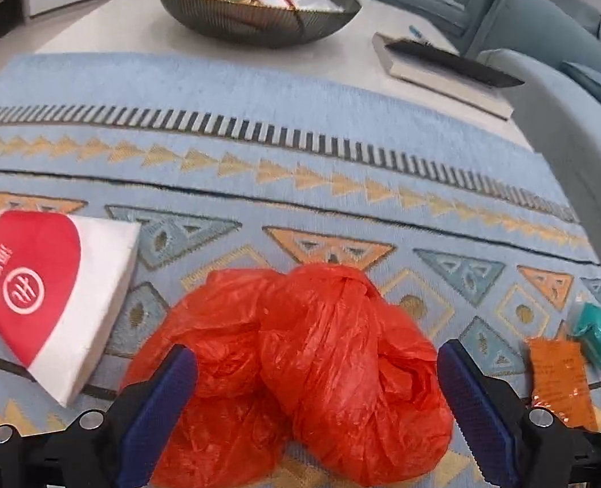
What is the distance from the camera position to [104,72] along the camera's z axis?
284 mm

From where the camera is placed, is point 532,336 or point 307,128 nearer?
point 532,336

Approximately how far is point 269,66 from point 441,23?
3.697ft

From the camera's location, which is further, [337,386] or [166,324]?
[166,324]

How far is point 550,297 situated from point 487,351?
0.336ft

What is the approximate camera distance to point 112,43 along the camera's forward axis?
1.089ft

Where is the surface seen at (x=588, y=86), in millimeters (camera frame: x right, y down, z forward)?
(1001, -571, 828)

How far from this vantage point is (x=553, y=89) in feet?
2.365

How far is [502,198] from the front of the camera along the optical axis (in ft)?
0.983

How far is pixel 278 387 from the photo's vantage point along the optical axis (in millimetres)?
120

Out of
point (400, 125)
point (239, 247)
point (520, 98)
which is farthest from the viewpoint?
point (520, 98)

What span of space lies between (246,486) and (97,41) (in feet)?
1.555

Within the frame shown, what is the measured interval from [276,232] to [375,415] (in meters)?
0.126

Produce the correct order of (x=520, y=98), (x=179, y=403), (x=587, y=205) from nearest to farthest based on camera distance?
(x=179, y=403) → (x=587, y=205) → (x=520, y=98)

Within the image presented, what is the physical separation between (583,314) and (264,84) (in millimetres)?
355

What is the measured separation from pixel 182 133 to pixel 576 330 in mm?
345

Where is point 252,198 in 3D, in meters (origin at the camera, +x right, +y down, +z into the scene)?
(-0.031, -0.029, 0.223)

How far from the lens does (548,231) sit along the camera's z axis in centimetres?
29.1

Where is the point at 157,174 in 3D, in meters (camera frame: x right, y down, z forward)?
(-0.096, -0.047, 0.217)

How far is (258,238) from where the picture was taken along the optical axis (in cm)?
20.4

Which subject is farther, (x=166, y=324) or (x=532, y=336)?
(x=532, y=336)

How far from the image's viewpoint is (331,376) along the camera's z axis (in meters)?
0.118

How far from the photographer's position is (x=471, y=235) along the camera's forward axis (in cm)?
25.3
